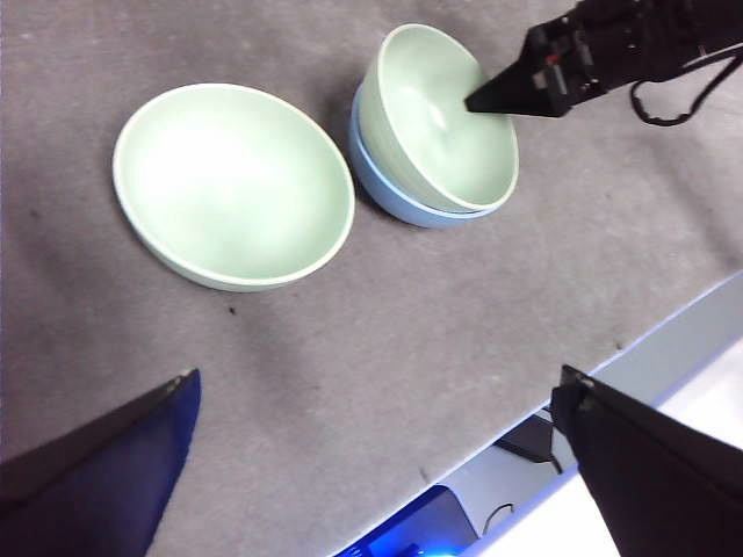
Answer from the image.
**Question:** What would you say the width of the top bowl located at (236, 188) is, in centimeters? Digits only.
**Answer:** 13.5

